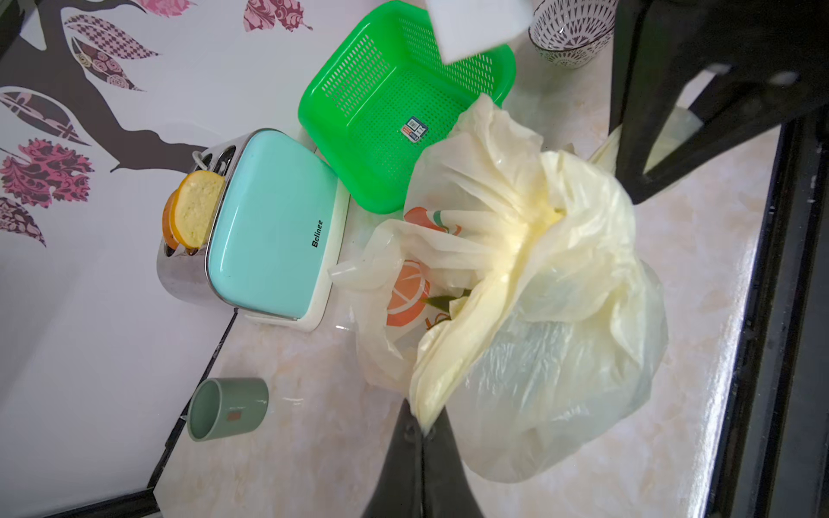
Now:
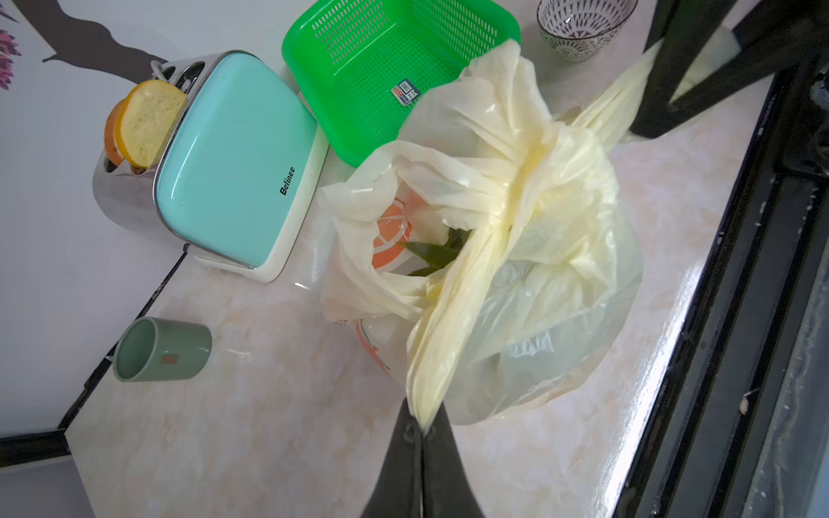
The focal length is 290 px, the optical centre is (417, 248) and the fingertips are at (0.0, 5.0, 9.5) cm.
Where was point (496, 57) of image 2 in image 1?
[475, 112]
